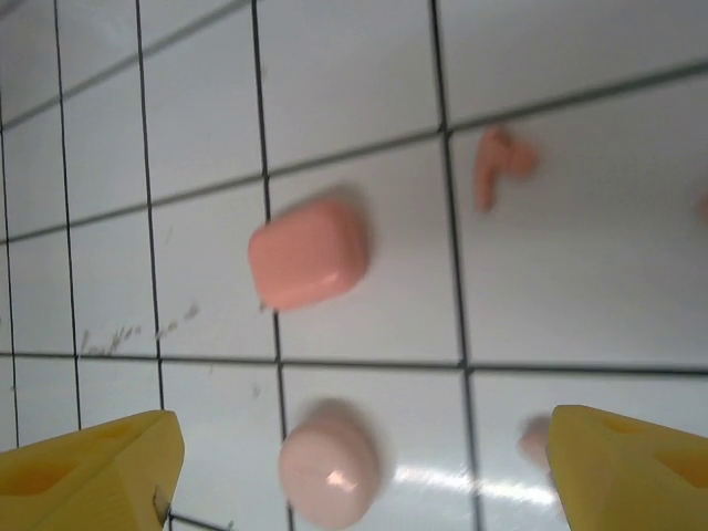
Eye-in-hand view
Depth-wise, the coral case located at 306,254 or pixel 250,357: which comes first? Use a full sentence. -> In this photo, of the coral case located at 306,254 and pixel 250,357, the one closer to the camera is the coral case located at 306,254.
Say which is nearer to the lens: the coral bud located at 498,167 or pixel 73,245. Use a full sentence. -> From the camera's viewpoint, the closer of the coral bud located at 498,167 and pixel 73,245 is the coral bud located at 498,167.
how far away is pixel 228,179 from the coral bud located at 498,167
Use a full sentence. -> The coral bud located at 498,167 and pixel 228,179 sit about 5.9 inches from each other.
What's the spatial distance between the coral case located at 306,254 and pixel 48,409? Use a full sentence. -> Between the coral case located at 306,254 and pixel 48,409, the distance is 11.7 inches.
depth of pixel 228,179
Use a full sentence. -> The camera is separated from pixel 228,179 by 9.8 inches.
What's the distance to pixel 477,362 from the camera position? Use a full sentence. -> Pixel 477,362 is at a depth of 7.1 inches.
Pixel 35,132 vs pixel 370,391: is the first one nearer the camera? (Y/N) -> N
